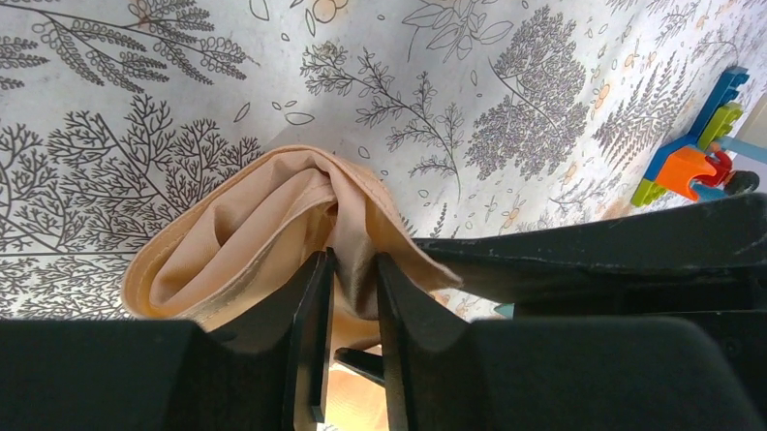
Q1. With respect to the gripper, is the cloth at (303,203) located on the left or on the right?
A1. Left

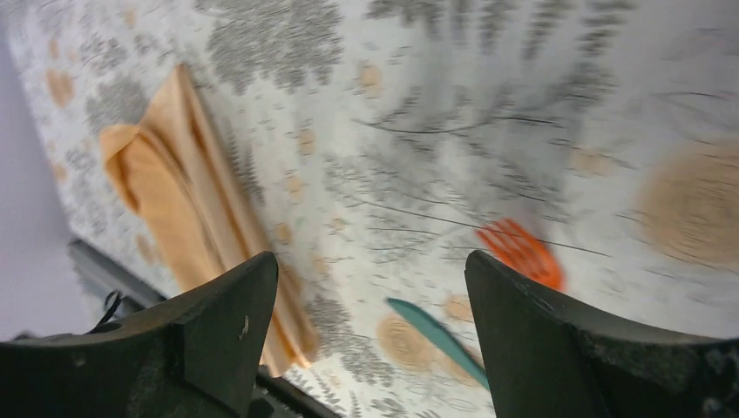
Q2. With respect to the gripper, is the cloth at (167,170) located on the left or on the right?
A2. Left

